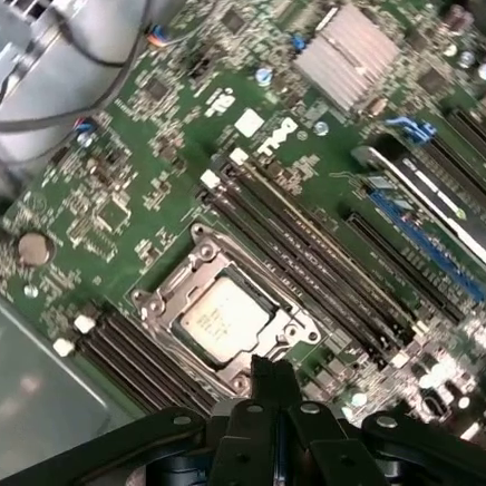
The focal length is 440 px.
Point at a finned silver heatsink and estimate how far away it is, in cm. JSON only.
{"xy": [351, 54], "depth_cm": 24.6}
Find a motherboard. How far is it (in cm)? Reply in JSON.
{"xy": [326, 184], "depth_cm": 26.5}
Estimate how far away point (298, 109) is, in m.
0.262
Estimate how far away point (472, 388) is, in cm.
27.2
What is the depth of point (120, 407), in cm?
28.6
